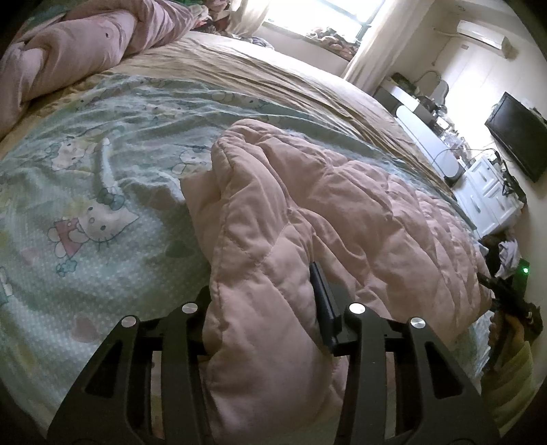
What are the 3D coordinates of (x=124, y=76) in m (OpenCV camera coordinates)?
(-0.390, -0.371, 0.352)

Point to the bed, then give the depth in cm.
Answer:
(102, 191), 19.4 cm

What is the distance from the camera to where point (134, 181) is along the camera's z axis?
0.22 meters

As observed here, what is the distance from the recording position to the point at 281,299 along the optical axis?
0.08m

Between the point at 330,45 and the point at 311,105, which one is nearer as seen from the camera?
the point at 311,105

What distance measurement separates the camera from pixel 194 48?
2.264 feet

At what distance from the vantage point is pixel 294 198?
0.502 ft

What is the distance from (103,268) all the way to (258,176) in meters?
0.17

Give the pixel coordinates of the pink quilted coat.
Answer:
(307, 212)

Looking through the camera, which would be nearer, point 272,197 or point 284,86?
point 272,197

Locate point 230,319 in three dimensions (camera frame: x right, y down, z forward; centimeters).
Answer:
(-1.5, 3.6, 6.8)

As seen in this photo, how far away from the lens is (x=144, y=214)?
0.20 m

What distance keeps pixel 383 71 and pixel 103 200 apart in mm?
3142

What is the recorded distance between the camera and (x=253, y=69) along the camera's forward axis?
2.231ft

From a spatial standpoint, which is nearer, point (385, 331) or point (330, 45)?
point (385, 331)

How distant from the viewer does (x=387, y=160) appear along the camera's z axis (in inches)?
22.13

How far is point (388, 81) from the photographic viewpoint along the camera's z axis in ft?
6.83

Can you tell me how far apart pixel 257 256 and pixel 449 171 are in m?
1.89

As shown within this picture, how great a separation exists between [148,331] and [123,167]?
25.1 cm
